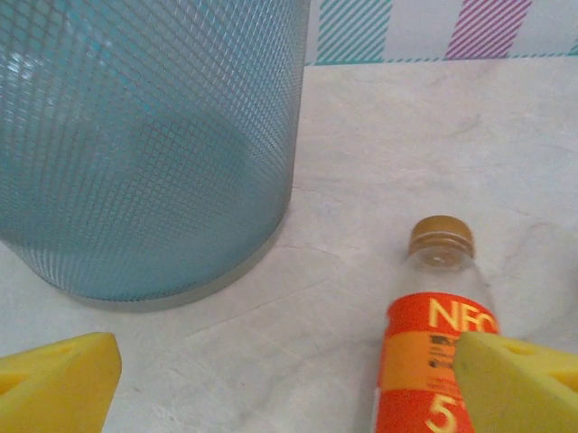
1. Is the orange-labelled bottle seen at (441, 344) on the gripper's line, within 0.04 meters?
no
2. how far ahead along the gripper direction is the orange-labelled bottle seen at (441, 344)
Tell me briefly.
Something like 0.050 meters.
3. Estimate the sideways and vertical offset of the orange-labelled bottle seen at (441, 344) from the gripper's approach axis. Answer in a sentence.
It's 0.070 meters to the right and 0.049 meters down in the gripper's frame.
